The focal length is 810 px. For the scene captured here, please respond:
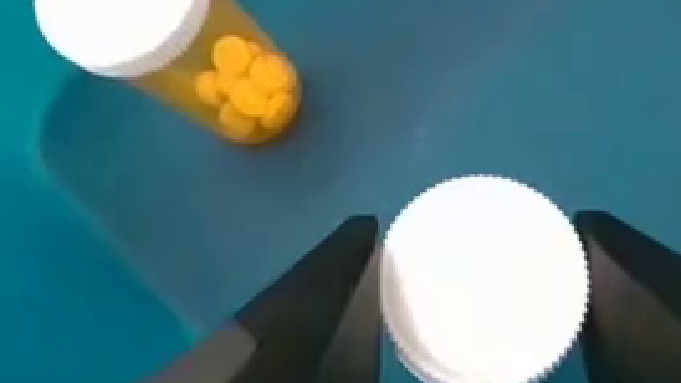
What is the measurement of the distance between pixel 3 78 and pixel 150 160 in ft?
0.12

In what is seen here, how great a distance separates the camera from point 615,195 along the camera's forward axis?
0.544 feet

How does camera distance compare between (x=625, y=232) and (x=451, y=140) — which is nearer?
(x=625, y=232)

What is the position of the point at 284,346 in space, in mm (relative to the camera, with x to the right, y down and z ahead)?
(-5, 13, 70)

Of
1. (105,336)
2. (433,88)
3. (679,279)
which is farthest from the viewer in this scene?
(433,88)

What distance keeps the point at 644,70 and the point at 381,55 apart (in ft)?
0.19

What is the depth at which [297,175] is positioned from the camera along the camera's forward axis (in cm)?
18.2

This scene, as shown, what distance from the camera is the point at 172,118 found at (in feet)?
0.63

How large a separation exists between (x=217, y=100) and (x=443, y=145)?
0.05 m

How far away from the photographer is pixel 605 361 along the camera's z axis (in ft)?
0.30

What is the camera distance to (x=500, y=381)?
10.2 centimetres

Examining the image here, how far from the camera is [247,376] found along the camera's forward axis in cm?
6.6

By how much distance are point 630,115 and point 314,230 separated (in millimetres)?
73

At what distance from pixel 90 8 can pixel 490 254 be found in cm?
7.2

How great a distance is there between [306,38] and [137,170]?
0.05 meters

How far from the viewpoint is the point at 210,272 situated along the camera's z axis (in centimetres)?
18.3

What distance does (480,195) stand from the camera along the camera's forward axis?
107mm

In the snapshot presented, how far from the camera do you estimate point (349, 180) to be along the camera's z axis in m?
0.18

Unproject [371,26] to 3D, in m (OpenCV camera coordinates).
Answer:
(0.007, -0.038, 0.184)

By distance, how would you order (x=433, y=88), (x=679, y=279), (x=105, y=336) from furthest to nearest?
(x=433, y=88) → (x=105, y=336) → (x=679, y=279)

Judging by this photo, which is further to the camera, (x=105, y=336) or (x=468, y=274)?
(x=105, y=336)

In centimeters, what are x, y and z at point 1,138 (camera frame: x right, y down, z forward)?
(-7.6, -1.2, 18.7)
